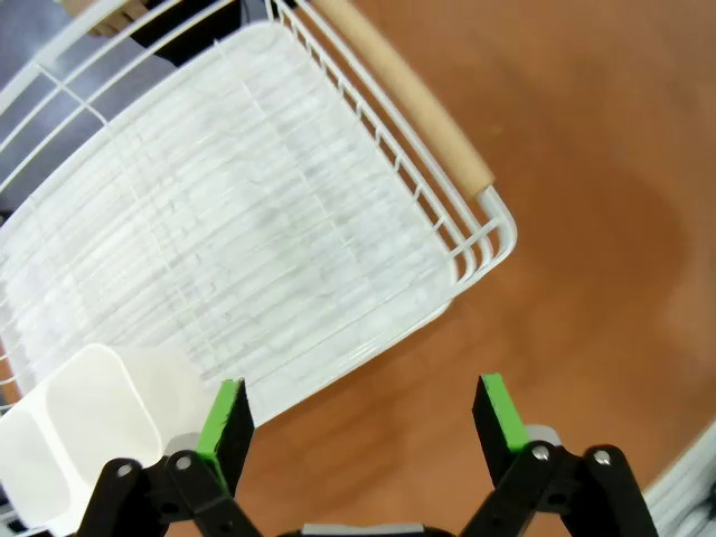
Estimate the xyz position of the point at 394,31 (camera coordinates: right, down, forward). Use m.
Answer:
(0.035, -0.227, 0.331)

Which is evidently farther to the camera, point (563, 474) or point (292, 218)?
point (292, 218)

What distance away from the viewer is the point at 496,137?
315 mm

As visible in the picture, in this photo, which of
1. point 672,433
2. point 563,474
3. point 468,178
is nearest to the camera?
point 563,474

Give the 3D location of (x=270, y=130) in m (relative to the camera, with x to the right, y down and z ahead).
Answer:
(-0.074, -0.123, 0.327)

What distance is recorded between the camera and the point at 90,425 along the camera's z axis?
0.173 meters

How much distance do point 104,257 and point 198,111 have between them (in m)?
0.161

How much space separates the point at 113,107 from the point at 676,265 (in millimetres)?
574

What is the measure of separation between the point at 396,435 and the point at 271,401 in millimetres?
101

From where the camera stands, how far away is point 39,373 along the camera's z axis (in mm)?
317

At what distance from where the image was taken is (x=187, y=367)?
30.9cm

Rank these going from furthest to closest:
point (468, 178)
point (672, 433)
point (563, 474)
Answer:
1. point (672, 433)
2. point (468, 178)
3. point (563, 474)

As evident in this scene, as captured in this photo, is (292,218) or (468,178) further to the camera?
(292,218)

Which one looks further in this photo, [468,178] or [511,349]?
[511,349]

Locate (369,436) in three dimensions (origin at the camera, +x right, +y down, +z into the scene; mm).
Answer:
(10, 125, 296)

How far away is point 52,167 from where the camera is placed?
1.112 ft

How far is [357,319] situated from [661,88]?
40.1 centimetres

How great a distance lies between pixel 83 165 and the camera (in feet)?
1.115

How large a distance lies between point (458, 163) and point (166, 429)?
192 millimetres

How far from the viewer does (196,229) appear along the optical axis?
321mm

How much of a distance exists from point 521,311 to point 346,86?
0.235 meters

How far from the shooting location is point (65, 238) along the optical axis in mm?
332

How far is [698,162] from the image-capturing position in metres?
0.302
